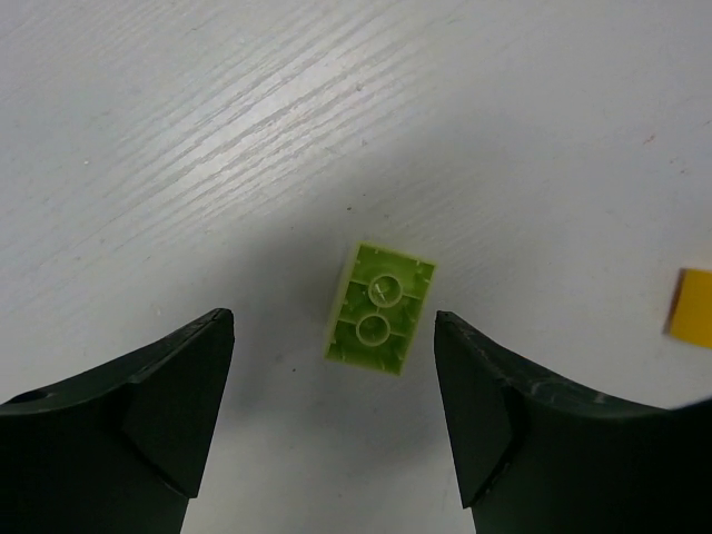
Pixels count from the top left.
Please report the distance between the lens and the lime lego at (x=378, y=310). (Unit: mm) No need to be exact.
166 mm.
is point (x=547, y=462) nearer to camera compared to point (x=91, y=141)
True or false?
True.
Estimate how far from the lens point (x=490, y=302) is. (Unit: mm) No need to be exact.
191 mm.
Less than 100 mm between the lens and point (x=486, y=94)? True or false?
False.
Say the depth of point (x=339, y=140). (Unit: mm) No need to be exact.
172 mm.
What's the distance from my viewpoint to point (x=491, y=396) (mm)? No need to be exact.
90 mm.
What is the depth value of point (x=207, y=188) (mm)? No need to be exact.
172 mm.
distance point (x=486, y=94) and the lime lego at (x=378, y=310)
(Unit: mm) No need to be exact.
96 mm.
